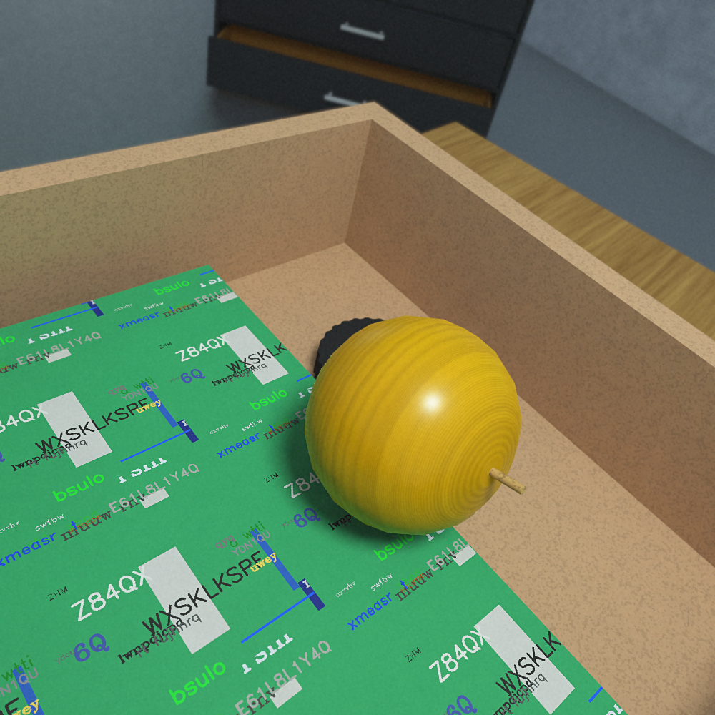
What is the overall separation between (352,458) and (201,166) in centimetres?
15.5

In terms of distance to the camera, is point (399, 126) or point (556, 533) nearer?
point (556, 533)

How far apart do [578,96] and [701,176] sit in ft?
1.717

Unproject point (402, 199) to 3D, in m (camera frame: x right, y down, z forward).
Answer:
(0.021, -0.076, 0.322)

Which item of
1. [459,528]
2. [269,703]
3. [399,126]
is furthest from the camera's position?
[399,126]

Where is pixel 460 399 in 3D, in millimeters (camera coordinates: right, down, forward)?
(26, 11, 170)

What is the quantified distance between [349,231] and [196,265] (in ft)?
0.303

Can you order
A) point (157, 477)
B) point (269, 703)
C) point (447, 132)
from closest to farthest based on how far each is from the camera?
point (269, 703), point (157, 477), point (447, 132)

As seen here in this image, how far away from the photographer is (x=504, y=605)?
19.9 centimetres

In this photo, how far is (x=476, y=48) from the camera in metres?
1.727

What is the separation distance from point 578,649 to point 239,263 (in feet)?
0.713

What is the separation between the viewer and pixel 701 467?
0.252 m

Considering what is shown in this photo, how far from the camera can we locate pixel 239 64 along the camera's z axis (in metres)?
1.741

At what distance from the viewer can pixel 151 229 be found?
0.901ft

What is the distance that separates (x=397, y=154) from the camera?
31.4cm

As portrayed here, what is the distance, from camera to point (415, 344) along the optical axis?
17.7 cm

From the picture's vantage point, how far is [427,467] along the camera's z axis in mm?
168

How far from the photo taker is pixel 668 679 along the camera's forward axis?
227 millimetres

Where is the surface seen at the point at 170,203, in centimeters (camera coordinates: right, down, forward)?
(-7.6, -6.2, 27.2)

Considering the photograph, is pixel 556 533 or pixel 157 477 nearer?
pixel 157 477

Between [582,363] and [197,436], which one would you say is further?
[582,363]

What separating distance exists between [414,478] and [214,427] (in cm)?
8.3

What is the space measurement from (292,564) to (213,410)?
6.2 centimetres
